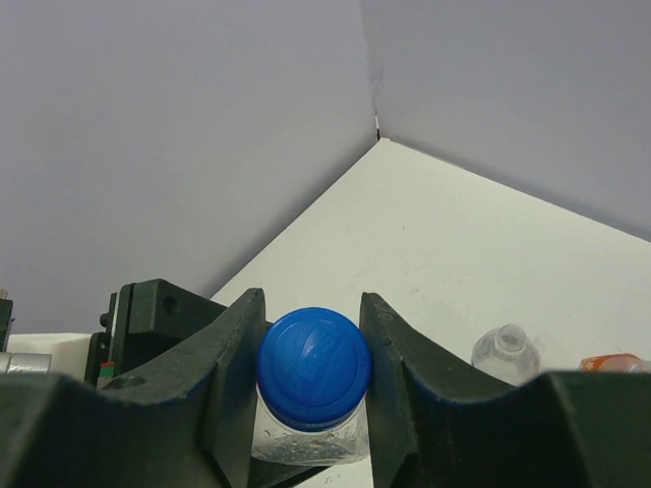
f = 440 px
**Question:** Along the viewing direction, how far away is the round blue cap at column 314, row 367 in cm? Round it.
**Answer:** 11 cm

**Question:** How far does the camera sit from the surface at column 56, row 288 in cm? Round it.
**Answer:** 58 cm

**Question:** Camera distance of the surface at column 404, row 195 in cm? Round it.
**Answer:** 86 cm

